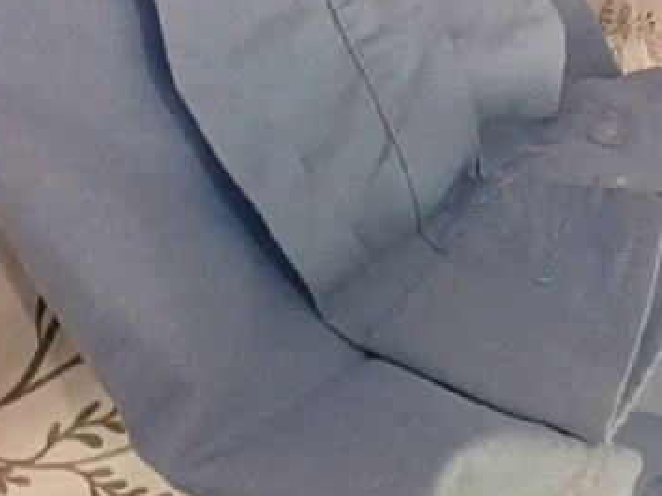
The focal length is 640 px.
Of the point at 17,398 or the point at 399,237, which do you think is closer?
the point at 17,398

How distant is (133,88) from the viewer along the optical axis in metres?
0.136

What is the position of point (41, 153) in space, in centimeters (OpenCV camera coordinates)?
(-5.9, -1.8, 12.0)

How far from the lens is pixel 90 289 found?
0.123m

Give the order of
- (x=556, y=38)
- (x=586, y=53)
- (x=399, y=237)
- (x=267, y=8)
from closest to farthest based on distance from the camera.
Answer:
1. (x=267, y=8)
2. (x=399, y=237)
3. (x=556, y=38)
4. (x=586, y=53)

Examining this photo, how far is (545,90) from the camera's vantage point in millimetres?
211

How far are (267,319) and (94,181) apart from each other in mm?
52

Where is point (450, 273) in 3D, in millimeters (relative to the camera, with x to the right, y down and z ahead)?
(32, 7, 170)

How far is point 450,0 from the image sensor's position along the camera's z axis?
0.194 meters

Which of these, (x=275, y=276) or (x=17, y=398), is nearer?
(x=17, y=398)

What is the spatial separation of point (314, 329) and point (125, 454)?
2.25 inches

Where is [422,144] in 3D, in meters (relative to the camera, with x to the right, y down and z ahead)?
(0.027, -0.031, 0.188)

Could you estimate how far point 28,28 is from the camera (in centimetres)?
11.7

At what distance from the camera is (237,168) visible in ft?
0.498

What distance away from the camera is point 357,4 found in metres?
0.171

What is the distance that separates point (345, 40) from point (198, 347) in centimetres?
9.2

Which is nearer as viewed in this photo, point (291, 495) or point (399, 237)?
point (291, 495)

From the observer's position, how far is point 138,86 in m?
0.136

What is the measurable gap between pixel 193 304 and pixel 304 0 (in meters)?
0.083

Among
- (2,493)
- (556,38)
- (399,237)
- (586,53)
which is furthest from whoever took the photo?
(586,53)

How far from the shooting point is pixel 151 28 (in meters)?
0.136

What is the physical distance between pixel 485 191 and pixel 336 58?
0.061m
